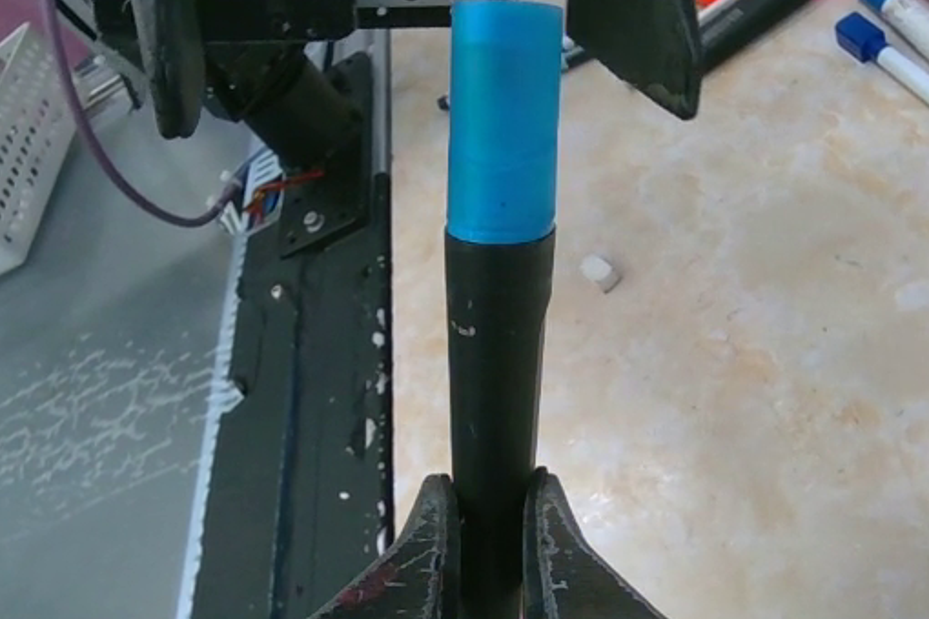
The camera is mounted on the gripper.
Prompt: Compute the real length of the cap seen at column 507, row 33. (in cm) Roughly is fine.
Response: 3 centimeters.

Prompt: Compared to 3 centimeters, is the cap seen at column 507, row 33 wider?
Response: no

